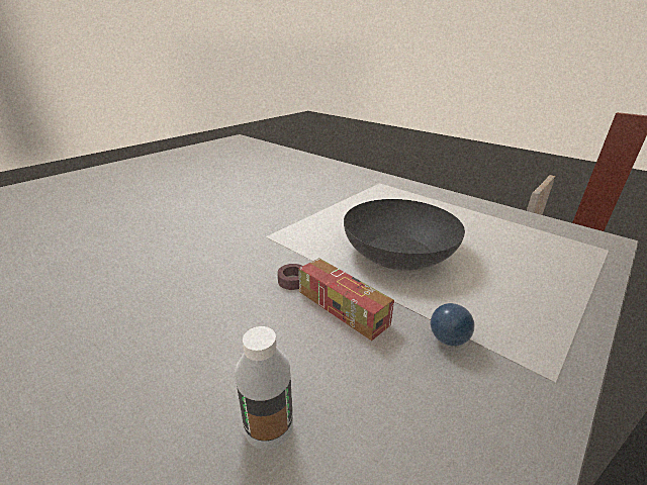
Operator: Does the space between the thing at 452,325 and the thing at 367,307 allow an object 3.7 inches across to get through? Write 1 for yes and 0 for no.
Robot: 0
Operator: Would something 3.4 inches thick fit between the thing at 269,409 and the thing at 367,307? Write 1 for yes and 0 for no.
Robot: 1
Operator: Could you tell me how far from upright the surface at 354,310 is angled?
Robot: about 0°
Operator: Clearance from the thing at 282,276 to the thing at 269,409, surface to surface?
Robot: about 8.4 inches
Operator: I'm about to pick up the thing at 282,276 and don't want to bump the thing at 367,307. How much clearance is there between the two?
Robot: about 0.3 inches
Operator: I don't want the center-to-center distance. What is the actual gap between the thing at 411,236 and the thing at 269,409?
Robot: about 10.8 inches
